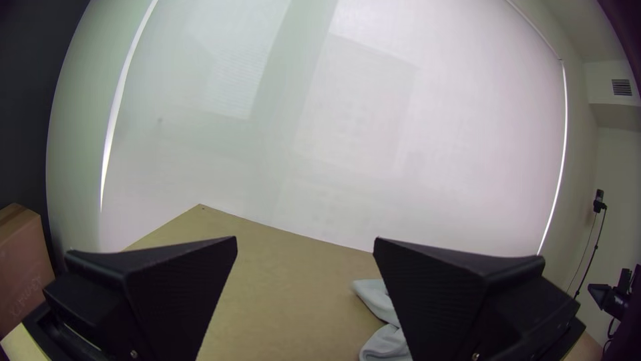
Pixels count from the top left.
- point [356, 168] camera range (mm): 572
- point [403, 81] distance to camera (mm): 542
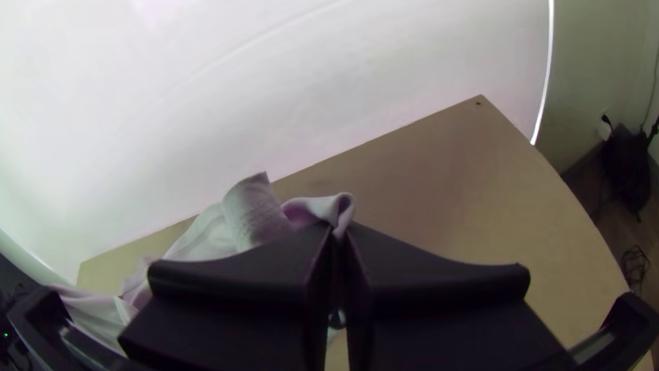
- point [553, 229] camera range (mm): 229
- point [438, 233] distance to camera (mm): 295
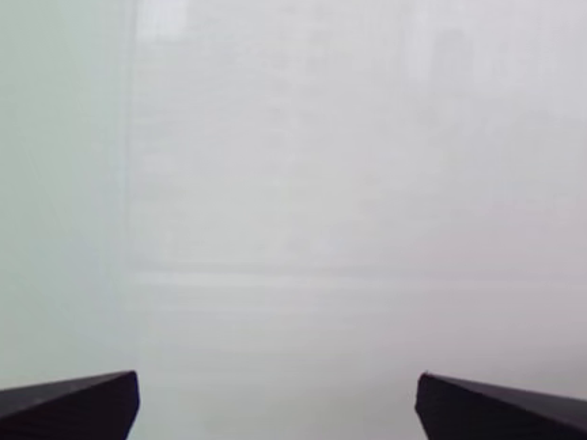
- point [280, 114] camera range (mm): 386
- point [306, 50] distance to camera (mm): 372
